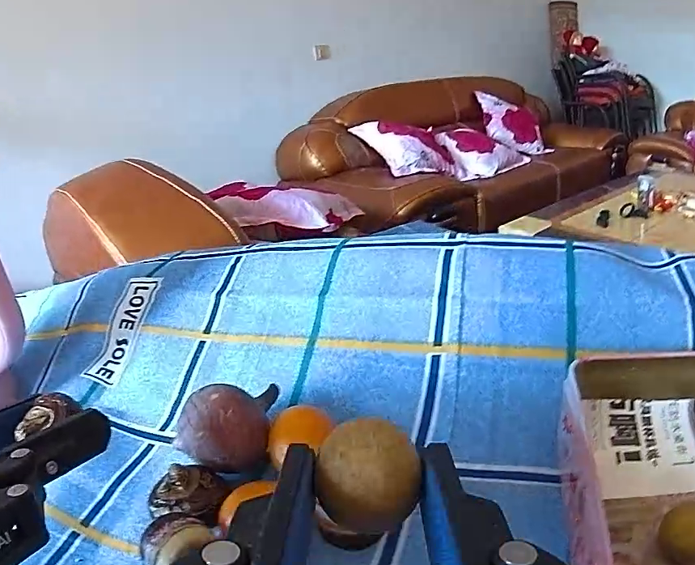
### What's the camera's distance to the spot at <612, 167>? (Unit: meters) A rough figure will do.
approximately 2.8 metres

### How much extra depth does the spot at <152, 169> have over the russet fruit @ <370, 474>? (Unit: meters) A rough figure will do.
approximately 1.1 metres

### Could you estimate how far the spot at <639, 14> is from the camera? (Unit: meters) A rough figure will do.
approximately 3.1 metres

